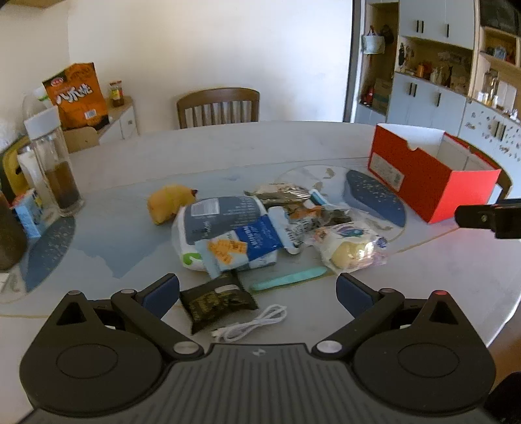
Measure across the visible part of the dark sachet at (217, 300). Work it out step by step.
Actual size ≈ 4.0 cm
Edges: (209, 280), (224, 316)
Size in the image = √((224 - 209)² + (316 - 280)²) = 39 px
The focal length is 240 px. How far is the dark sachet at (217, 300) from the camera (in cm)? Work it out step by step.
Depth = focal length · actual size / size in the image = 240 · 4.0 / 39 = 24.6 cm
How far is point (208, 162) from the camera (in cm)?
51.0
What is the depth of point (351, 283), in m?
0.12
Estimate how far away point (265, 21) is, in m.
1.00
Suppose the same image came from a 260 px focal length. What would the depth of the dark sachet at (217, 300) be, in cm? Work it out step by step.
Depth = focal length · actual size / size in the image = 260 · 4.0 / 39 = 26.7 cm
